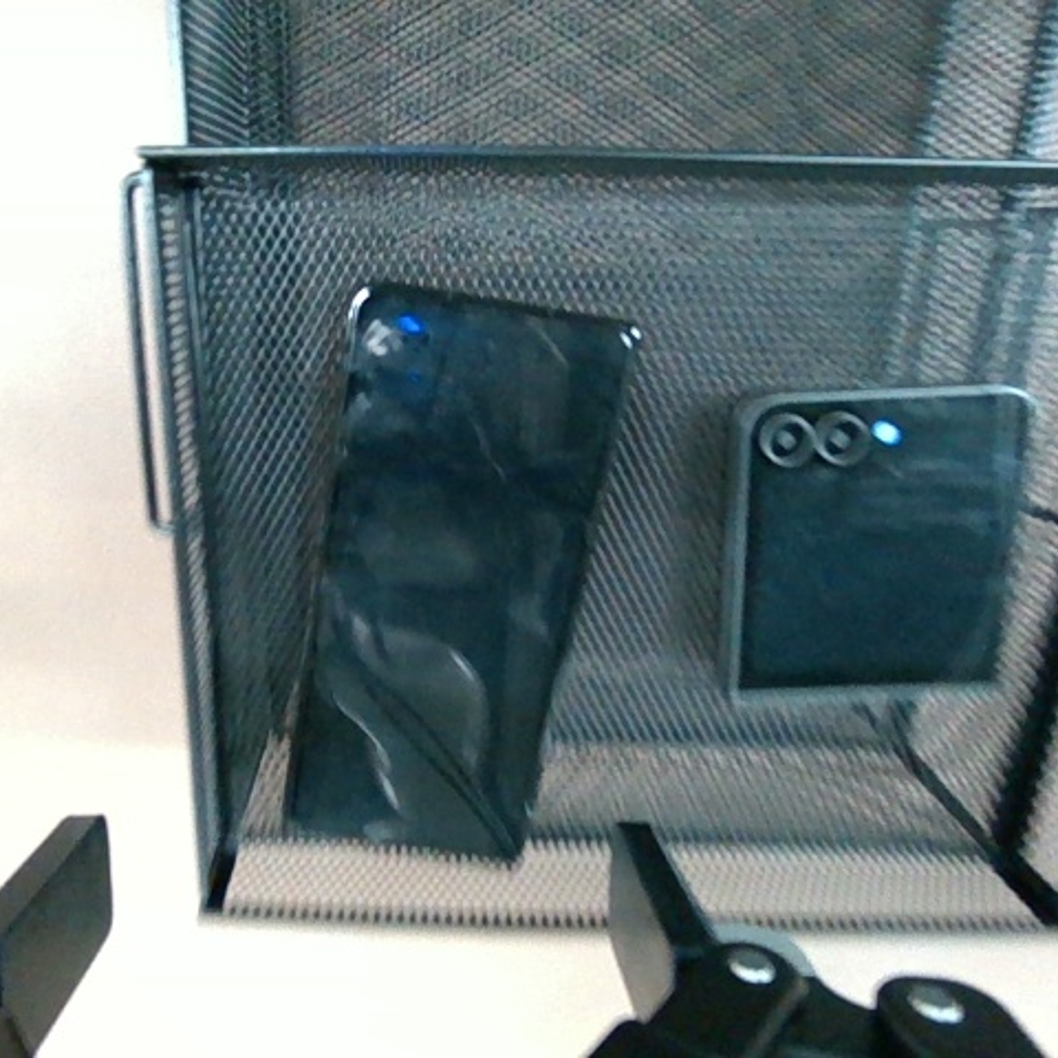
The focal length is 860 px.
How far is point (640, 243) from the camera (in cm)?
21.6
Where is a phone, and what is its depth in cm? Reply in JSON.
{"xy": [876, 497], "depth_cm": 21.2}
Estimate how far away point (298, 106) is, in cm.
31.4
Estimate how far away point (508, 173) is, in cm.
20.0
